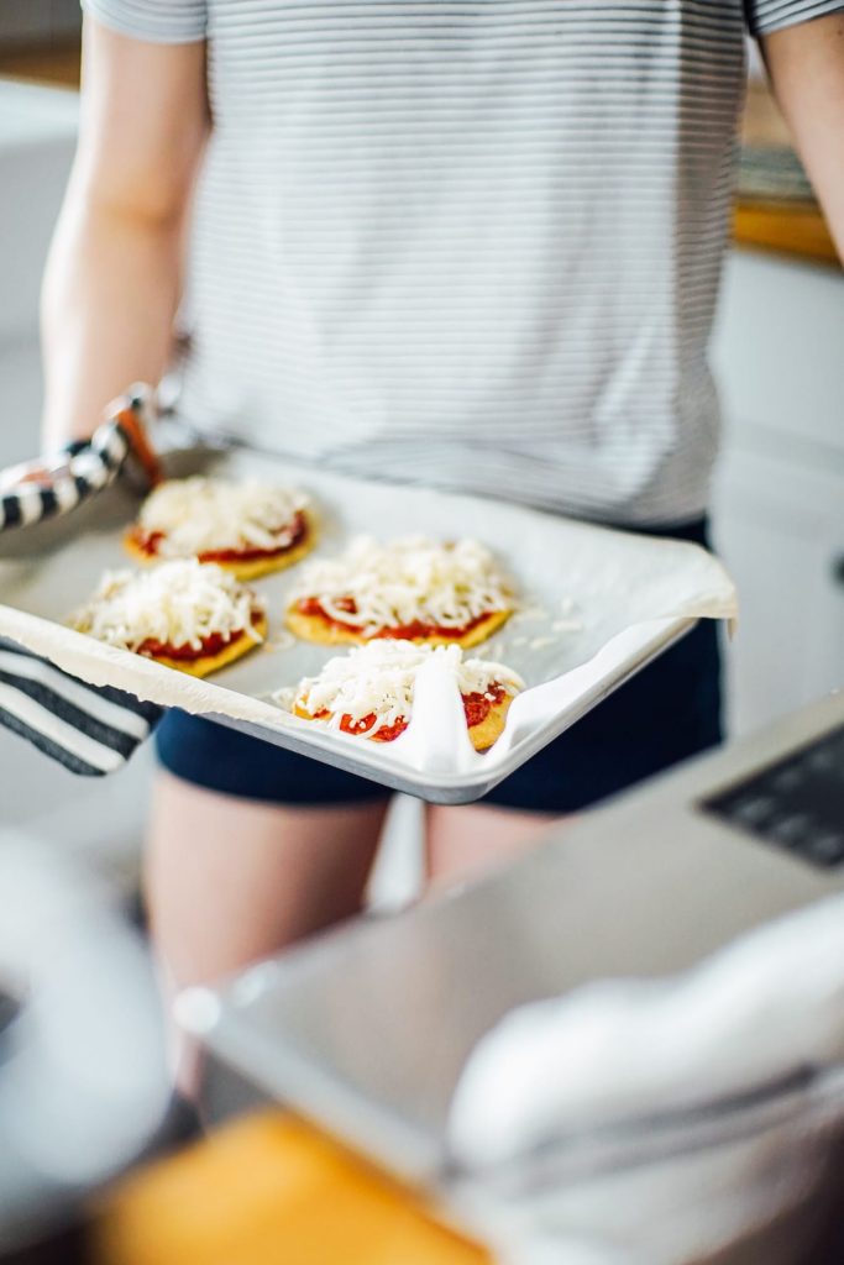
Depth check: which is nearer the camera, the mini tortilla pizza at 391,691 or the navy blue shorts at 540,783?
The mini tortilla pizza.
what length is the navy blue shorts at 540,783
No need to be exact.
About 12 in.
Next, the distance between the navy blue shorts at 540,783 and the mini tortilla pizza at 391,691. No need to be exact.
About 8 in.
